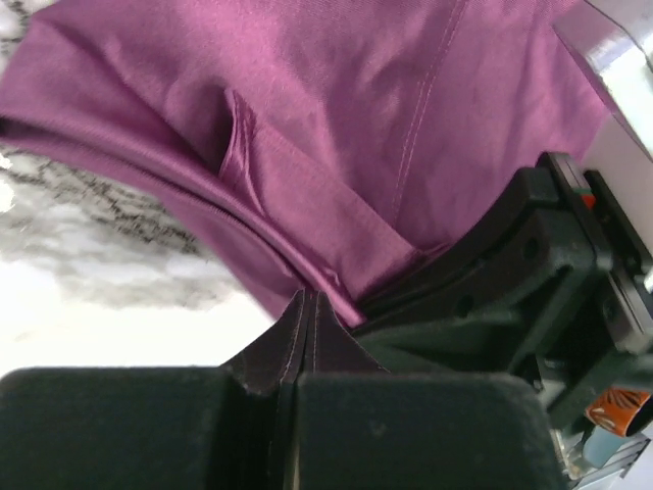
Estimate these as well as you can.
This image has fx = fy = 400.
viewer distance to the spot at (564, 377) (m):
0.137
the spot at (564, 377) → the spot at (293, 150) length (m):
0.127
the spot at (89, 279) depth estimate (m):
0.142
farther from viewpoint the spot at (413, 85) vs the spot at (73, 241):
spot at (413, 85)
the spot at (293, 150) depth (from camera) (m):
0.153
measured distance the spot at (137, 118) to the spot at (413, 85) (m):
0.110
